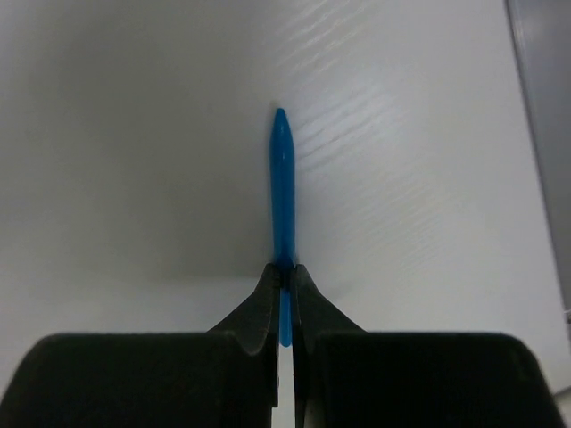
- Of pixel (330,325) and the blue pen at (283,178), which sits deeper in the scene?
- the blue pen at (283,178)
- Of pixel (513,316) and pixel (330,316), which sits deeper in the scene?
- pixel (513,316)
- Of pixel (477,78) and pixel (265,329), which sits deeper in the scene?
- pixel (477,78)
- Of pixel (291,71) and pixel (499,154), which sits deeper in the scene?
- pixel (499,154)
